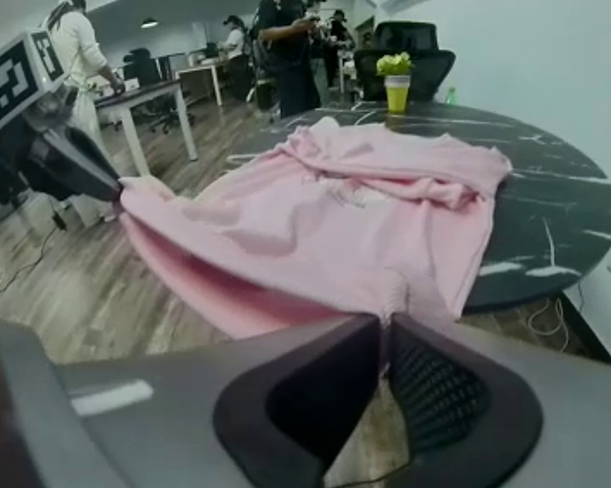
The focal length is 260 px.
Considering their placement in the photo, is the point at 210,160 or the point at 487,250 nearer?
the point at 487,250

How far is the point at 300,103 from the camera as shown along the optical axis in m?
1.873

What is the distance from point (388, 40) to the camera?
0.933 m

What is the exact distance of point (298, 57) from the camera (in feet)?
5.312

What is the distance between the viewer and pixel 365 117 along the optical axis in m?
0.626

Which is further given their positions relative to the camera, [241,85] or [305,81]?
[241,85]

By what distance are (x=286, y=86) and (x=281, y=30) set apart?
16.95 inches

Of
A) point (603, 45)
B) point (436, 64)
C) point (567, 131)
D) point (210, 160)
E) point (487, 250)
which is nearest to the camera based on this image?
point (487, 250)

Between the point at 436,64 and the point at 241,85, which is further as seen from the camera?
the point at 241,85

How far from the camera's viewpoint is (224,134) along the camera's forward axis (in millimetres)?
2981

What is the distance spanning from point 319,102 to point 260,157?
185.6cm

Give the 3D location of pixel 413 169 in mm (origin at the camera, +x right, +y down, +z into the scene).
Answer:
(145, -100, 320)

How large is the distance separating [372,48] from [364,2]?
12.207 ft

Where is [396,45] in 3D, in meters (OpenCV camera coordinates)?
(0.371, -0.916, 0.926)

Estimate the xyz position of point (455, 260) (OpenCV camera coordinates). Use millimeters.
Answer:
(144, 21, 229)

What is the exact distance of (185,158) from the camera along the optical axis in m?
2.545

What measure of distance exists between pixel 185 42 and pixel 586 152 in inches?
227.24

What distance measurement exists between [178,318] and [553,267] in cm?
128.0

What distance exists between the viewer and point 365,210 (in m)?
0.284

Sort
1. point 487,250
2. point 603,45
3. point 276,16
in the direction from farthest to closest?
point 276,16
point 603,45
point 487,250

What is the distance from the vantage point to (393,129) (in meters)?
0.539

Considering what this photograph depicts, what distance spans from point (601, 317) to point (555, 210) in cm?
78.1

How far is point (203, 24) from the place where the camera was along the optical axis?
3711mm
